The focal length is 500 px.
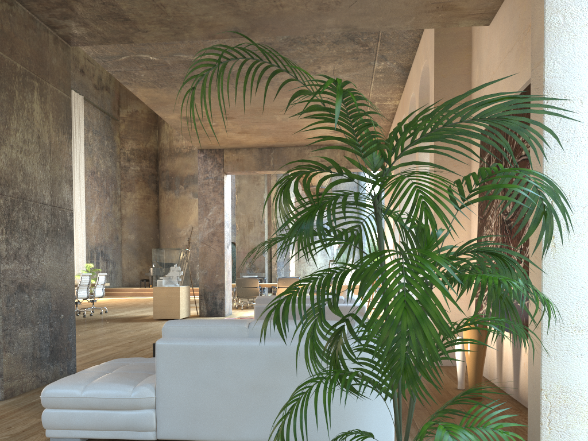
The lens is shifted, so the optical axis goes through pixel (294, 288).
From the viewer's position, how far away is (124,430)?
2.92 meters

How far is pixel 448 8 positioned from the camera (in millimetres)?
4330

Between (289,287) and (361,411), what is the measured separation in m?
1.26

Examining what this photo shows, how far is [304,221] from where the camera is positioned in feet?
5.98

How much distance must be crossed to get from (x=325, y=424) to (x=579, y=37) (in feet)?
7.62

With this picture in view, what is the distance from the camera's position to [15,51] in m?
4.17

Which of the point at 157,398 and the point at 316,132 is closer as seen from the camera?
the point at 157,398

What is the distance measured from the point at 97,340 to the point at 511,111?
7118mm

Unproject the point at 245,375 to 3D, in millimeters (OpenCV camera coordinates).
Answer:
(-273, 486, 2835)

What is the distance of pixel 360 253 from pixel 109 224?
24.2 meters

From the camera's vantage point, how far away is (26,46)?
431 centimetres

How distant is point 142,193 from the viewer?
26.5 m

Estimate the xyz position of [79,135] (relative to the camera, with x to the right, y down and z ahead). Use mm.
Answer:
(-9146, -6546, 21519)

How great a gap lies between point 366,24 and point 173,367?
11.8ft

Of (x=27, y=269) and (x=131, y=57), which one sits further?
(x=131, y=57)

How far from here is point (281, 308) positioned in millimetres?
6118

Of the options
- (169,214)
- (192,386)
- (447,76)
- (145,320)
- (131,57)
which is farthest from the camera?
(169,214)

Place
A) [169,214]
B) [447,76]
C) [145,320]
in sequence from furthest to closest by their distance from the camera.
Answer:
[169,214] > [145,320] > [447,76]

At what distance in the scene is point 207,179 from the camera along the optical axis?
1159 cm

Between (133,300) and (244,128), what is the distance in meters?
11.1

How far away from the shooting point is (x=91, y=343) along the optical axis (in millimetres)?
7276

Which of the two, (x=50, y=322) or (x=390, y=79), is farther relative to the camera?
(x=390, y=79)

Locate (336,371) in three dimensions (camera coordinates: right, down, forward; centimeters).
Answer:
(14, 28, 171)
